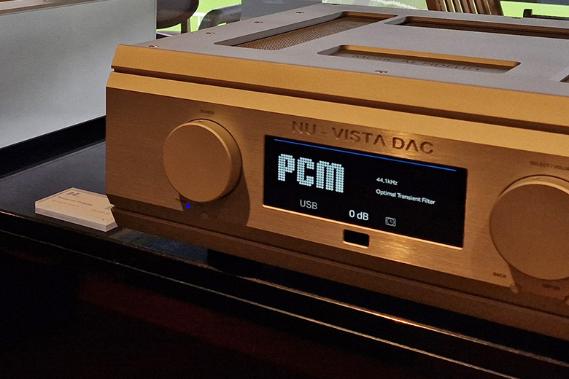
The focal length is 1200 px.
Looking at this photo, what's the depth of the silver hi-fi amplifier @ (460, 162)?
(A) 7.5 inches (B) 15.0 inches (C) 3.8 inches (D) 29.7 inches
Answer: (D)
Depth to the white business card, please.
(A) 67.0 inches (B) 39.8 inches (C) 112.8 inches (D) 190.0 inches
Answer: (B)
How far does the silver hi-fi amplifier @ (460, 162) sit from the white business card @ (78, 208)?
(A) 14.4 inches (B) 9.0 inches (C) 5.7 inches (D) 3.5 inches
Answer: (A)
